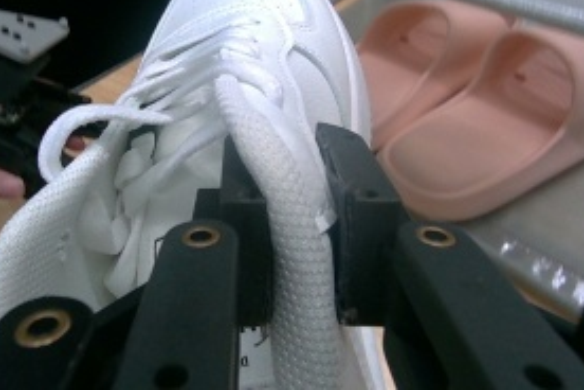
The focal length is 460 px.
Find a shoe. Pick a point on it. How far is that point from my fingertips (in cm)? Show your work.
Where the fingertips would meet: at (286, 170), depth ≈ 11.2 cm
Shoe: at (555, 98), depth ≈ 37.1 cm
Ahead = object depth − fingertip depth = 37.1 − 11.2 = 25.9 cm
Right of the fingertips ≈ 23.9 cm
Down from the fingertips ≈ -3.9 cm
Straight-line distance = √(ahead² + right² + down²) = √(25.9² + 23.9² + (-3.9)²) = 35.5 cm
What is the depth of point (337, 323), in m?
0.082
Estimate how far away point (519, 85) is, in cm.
38.6
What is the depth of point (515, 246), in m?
0.310
